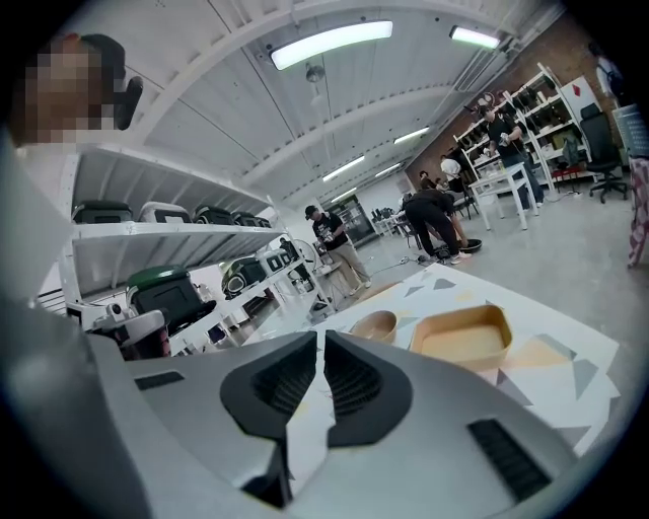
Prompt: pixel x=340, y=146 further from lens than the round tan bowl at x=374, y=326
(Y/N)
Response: Y

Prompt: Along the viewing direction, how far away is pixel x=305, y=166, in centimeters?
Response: The depth is 321.6 cm.

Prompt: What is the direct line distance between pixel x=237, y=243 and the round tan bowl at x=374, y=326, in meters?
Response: Approximately 1.294 m.

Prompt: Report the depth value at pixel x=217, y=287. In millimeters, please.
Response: It's roughly 3435 mm from the lens.

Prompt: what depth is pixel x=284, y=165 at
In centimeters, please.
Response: 277.0 cm or so.

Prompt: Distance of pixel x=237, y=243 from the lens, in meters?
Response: Roughly 1.252 m from the viewpoint.

